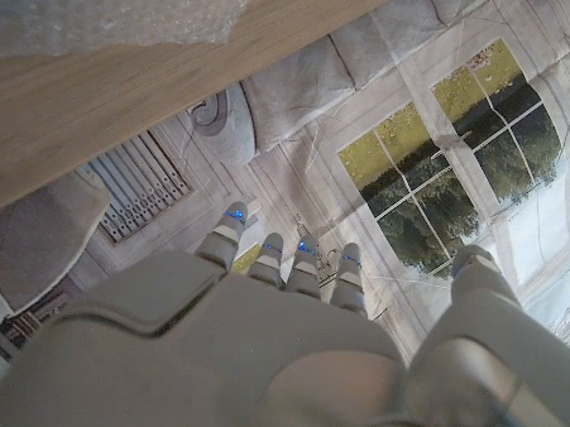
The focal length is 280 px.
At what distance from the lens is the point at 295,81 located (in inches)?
18.00

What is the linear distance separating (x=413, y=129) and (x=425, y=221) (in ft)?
0.480

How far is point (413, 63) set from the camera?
456 millimetres

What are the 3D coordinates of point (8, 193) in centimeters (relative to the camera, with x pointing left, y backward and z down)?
(32.1, -37.7, -2.0)

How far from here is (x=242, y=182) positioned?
46.4 cm

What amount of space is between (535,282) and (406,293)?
0.946 feet

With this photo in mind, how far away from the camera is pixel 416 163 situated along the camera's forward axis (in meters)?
0.455

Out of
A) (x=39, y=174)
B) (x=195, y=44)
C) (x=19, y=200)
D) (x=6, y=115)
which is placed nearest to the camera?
(x=6, y=115)

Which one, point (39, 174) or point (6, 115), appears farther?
point (39, 174)

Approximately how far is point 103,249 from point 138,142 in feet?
0.509

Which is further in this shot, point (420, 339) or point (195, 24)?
point (420, 339)

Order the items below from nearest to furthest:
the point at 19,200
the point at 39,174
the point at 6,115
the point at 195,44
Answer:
the point at 6,115
the point at 195,44
the point at 39,174
the point at 19,200

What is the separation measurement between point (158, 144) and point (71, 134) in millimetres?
126

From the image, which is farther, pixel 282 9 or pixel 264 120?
pixel 264 120

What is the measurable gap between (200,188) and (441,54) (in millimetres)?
446

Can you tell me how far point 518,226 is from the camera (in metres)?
0.453

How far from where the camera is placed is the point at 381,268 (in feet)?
1.542

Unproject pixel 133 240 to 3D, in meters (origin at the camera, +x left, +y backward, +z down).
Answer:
(0.223, -0.453, 0.039)

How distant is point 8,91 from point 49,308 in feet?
1.065

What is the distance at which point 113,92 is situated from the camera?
297 millimetres

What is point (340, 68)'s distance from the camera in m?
0.457

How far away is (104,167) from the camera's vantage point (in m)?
0.443

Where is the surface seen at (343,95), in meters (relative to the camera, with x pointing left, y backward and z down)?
(-0.098, -0.459, -0.177)
